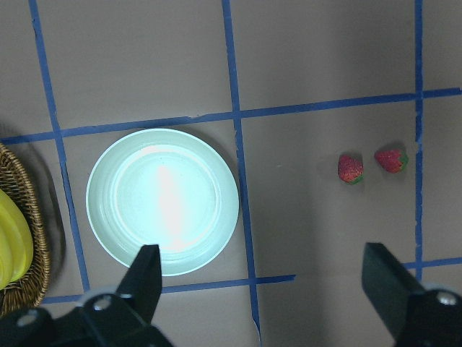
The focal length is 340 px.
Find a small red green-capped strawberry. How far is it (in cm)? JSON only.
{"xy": [350, 168], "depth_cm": 43.1}
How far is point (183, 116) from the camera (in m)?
0.44
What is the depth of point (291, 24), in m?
0.42
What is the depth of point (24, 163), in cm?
45.3
